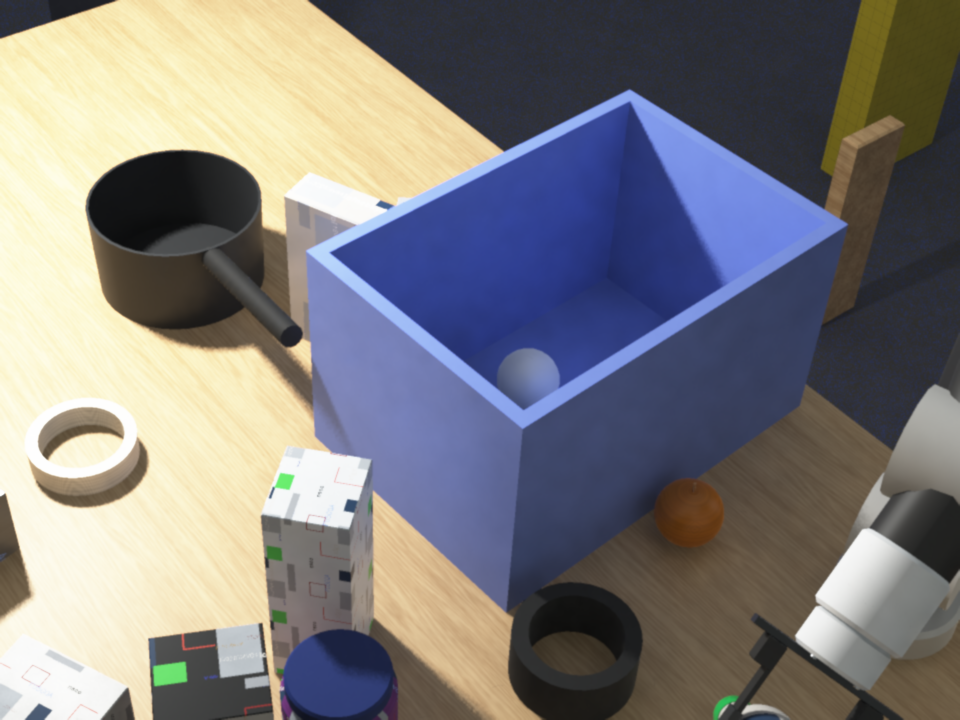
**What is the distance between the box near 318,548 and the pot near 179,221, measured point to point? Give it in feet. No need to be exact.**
2 feet

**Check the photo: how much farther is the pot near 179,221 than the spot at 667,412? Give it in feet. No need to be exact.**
1 foot

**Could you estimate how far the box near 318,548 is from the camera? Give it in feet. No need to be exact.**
4 feet

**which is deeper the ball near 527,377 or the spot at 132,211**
the spot at 132,211

